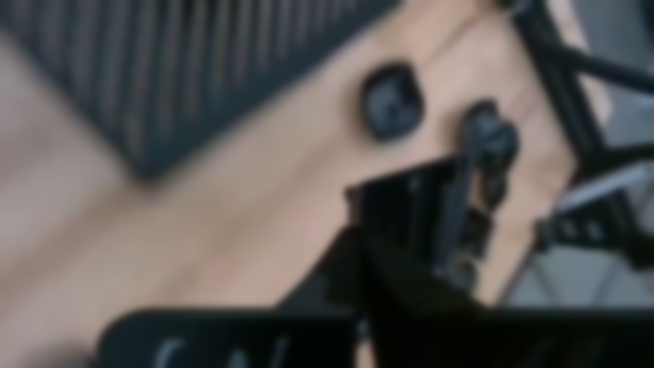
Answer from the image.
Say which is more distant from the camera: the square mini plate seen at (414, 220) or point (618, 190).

point (618, 190)

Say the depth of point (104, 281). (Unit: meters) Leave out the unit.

0.254

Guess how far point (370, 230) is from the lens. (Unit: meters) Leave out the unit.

0.101

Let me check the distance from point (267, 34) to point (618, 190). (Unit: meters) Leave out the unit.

0.743

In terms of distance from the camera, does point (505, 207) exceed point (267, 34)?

yes

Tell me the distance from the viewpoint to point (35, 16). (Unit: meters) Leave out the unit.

0.135

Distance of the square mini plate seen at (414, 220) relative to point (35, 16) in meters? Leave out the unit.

0.177

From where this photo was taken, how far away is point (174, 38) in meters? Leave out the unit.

0.160

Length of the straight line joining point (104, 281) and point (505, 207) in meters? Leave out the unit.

0.502

